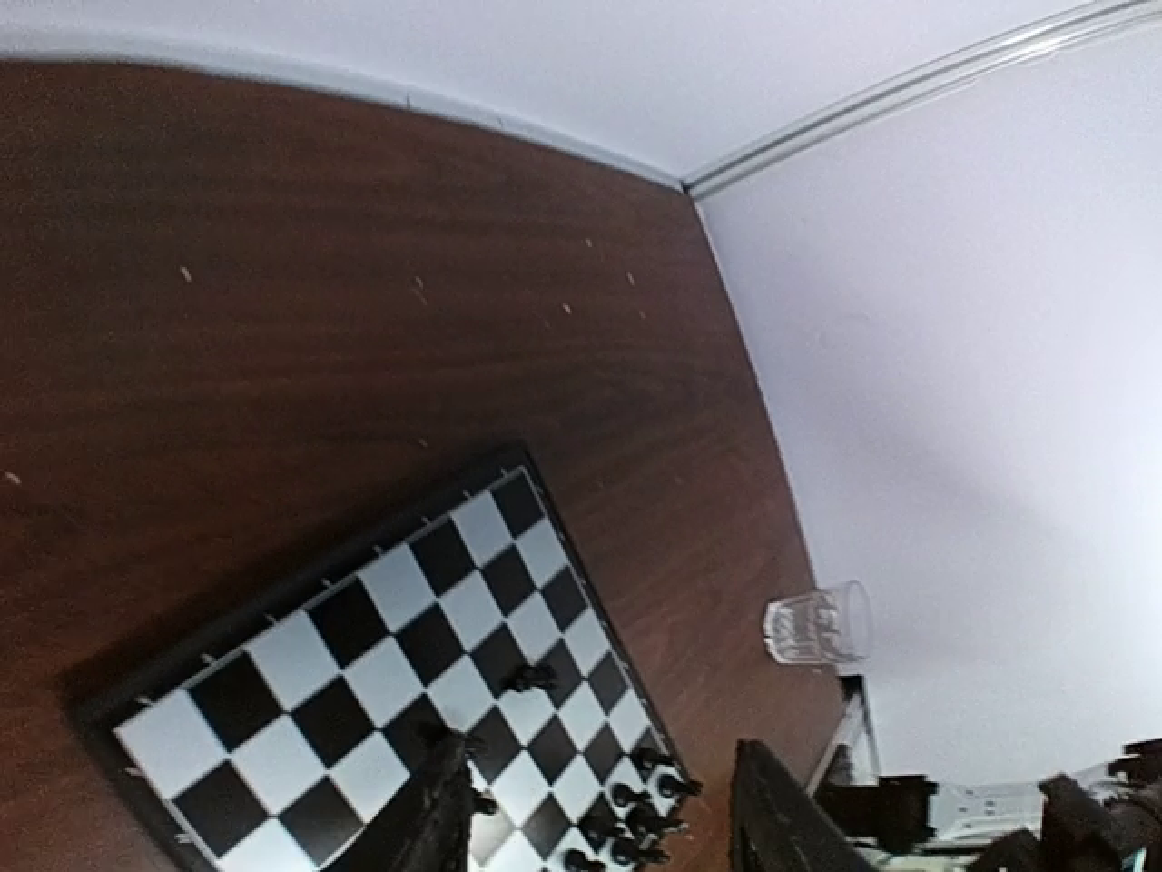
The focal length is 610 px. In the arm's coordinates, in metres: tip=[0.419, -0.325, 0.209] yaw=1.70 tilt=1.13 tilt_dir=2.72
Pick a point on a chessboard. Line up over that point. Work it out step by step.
Chessboard: pixel (264, 740)
Spot straight below the gripper: (259, 718)
Offset right in the image ≈ 0.003 m
Offset up in the image ≈ -0.008 m
Image right, in the arm's axes = (cos(yaw), sin(yaw)) = (cos(1.70), sin(1.70)) = (-0.129, 0.992)
Image up, in the arm's axes = (-sin(yaw), cos(yaw)) = (-0.992, -0.129)
Move = offset right × image right + offset up × image up = 0.003 × (-0.129, 0.992) + (-0.008) × (-0.992, -0.129) = (0.008, 0.004) m
Target = tip + move = (0.419, -0.325) + (0.008, 0.004) = (0.427, -0.321) m
Distance to move = √(0.008² + 0.004²) = 0.009 m
Lined up already (within 0.02 m)? 0.009 < 0.02, so yes
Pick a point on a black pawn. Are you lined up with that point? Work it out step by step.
Black pawn: pixel (672, 785)
Spot straight below the gripper: (259, 718)
Offset right in the image ≈ 0.283 m
Offset up in the image ≈ -0.033 m
Image right, in the arm's axes = (cos(yaw), sin(yaw)) = (cos(1.70), sin(1.70)) = (-0.129, 0.992)
Image up, in the arm's axes = (-sin(yaw), cos(yaw)) = (-0.992, -0.129)
Move = offset right × image right + offset up × image up = 0.283 × (-0.129, 0.992) + (-0.033) × (-0.992, -0.129) = (-0.004, 0.285) m
Target = tip + move = (0.419, -0.325) + (-0.004, 0.285) = (0.415, -0.040) m
Distance to move = √((-0.004)² + 0.285²) = 0.285 m
Lined up (within 0.02 m)? 0.285 ≥ 0.02, so no
